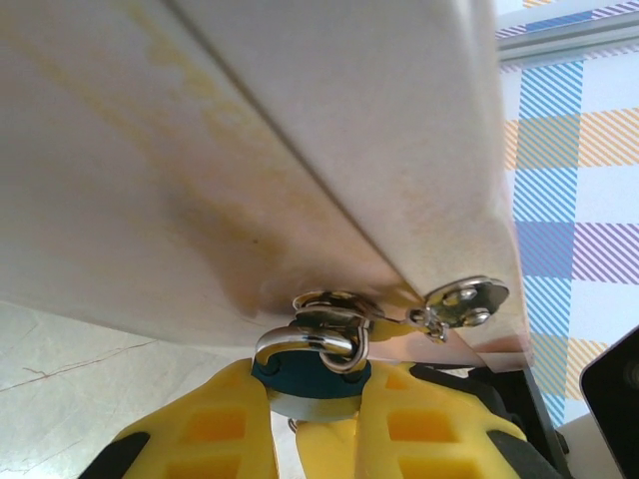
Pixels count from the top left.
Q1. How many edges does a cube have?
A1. A cube has 12 edges.

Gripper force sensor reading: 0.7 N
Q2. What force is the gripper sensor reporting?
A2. The gripper force sensor is reporting 0.7 N.

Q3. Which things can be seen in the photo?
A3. There are yellow gripper fingers, shiny metal fittings, a pale stained surface with a seam, a marble-like surface, a colourful checked pattern and a black object at the right edge.

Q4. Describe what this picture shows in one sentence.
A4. A yellow gripper holds a shiny curved metal piece by the metal fittings on a stained, pale surface, with a checked pattern in the background.

Q5. How distant is the point @ (311, 377) from the point @ (301, 150), in centimeters? A rough figure will do. Number only.
A5. 5

Q6. Out of point (442, 438) and the point @ (311, 377), which one is the farther away?
A6. point @ (311, 377)

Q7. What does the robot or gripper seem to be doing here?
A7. It seems to be working a metal latch or lock on a pale container.

